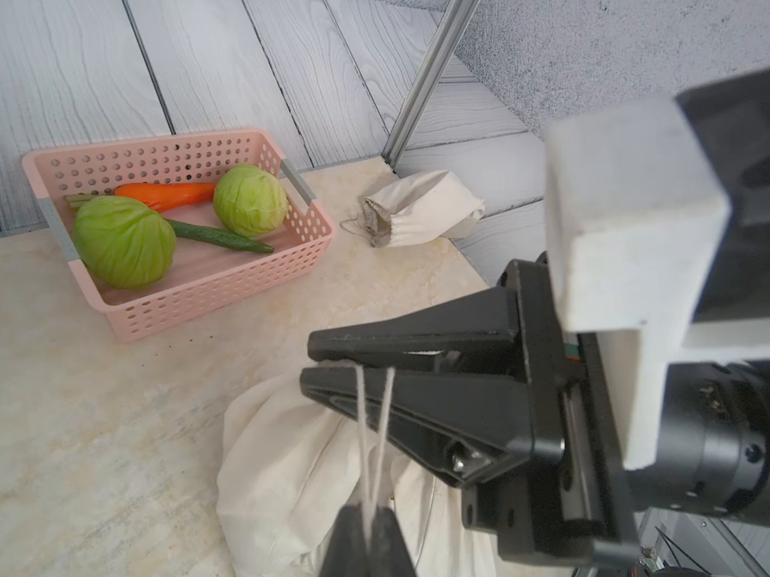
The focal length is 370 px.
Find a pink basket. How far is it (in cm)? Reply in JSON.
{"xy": [187, 299], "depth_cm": 40.2}
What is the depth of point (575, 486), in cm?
10.1
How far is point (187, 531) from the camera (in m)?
0.342
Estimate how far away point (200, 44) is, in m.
0.427
